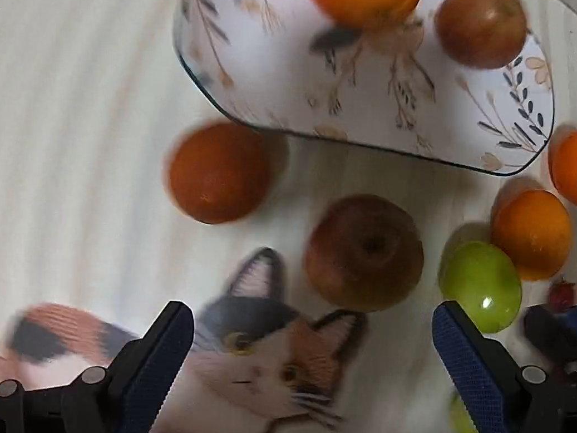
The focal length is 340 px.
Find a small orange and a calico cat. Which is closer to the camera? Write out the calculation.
Small orange: pixel (220, 170), depth ≈ 15.6 cm
Calico cat: pixel (260, 365), depth ≈ 20.4 cm
Comparison: 15.6 < 20.4
Answer: small orange
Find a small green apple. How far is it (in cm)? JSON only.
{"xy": [477, 275], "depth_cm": 18.4}
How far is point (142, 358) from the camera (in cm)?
7.8
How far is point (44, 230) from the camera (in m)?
0.18
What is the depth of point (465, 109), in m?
0.22
